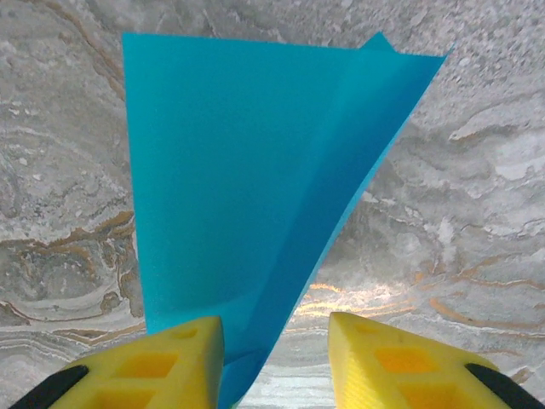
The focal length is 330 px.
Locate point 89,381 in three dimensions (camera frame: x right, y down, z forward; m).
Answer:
(-0.034, 0.032, 0.060)

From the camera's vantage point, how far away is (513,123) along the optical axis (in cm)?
11.0

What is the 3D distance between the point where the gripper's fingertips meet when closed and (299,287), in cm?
3.0

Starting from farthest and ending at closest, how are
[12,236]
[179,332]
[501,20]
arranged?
1. [12,236]
2. [501,20]
3. [179,332]

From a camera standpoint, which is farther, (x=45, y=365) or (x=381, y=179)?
(x=45, y=365)

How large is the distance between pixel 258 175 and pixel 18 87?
87 millimetres

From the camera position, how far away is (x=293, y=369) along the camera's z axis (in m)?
0.133

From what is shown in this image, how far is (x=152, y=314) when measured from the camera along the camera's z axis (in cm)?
12.7

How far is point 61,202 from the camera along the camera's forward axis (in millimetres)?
121

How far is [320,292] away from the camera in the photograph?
12.6 centimetres

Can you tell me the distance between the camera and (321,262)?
0.122 metres

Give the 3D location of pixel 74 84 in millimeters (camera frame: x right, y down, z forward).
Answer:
(-67, -41, 111)

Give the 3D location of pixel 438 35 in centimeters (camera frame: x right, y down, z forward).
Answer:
(5.3, -5.4, 10.5)

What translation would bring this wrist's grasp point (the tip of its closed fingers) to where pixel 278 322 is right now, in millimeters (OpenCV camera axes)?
(1, 9, 31)

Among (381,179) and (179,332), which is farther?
(381,179)

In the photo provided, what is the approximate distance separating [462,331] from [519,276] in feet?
0.096

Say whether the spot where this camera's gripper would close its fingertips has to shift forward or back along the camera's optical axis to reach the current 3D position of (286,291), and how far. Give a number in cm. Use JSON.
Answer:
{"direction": "forward", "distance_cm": 2.8}

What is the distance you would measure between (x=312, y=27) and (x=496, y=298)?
4.64 inches

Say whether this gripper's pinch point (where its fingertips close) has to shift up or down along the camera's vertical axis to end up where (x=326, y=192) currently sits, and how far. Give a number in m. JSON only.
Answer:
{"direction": "up", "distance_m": 0.039}

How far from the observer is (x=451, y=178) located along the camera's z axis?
0.115 meters

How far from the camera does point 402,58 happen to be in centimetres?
10.6

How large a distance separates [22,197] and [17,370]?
0.246ft

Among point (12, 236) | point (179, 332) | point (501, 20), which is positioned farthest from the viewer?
point (12, 236)

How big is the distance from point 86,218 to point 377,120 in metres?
0.109

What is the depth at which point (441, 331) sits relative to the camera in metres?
0.128

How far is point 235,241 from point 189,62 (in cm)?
6.1
